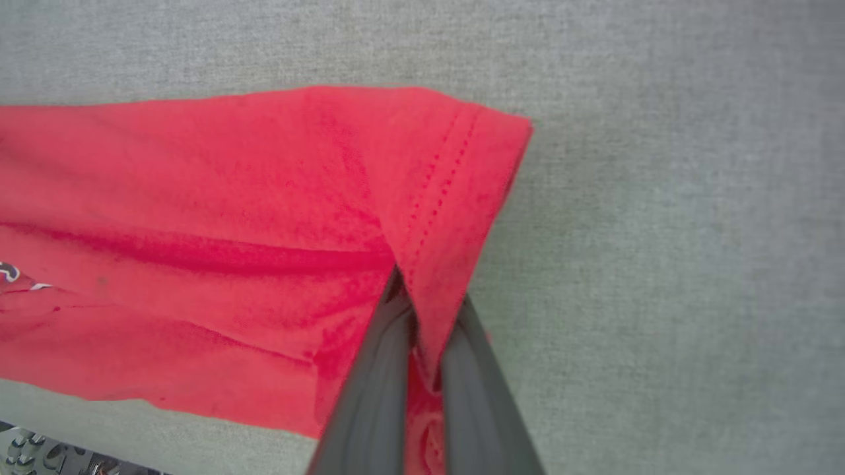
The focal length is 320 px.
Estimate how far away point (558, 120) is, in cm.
11.6
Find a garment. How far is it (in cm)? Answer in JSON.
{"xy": [215, 218], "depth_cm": 13.7}
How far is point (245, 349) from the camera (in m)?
0.141
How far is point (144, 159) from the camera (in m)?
0.140
